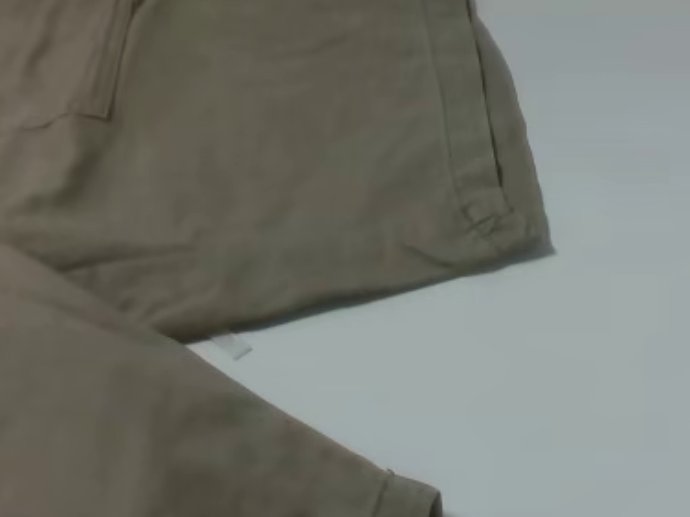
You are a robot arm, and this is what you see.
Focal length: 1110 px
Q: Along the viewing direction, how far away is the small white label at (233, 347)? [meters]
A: 0.478 meters.
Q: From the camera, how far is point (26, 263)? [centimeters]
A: 49.2 centimeters.
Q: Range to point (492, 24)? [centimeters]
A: 62.8 centimeters.
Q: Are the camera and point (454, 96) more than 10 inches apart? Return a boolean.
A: True
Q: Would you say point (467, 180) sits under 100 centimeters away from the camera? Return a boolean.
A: True
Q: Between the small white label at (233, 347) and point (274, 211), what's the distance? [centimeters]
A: 7.1 centimeters.
